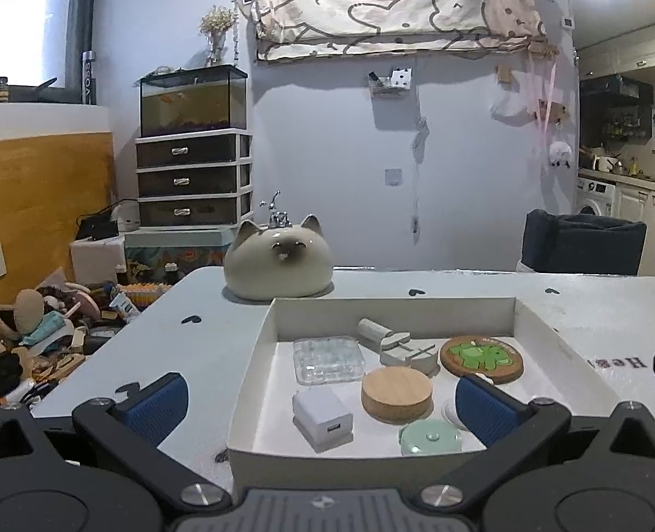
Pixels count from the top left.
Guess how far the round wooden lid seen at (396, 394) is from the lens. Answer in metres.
0.353 metres.

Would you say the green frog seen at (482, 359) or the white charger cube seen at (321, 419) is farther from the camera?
The green frog.

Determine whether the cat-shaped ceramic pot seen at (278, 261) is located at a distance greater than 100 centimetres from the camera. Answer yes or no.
No.

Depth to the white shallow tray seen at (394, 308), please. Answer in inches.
19.6 inches.

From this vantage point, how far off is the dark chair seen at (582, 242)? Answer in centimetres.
85.4 centimetres.

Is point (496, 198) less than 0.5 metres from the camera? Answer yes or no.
No.

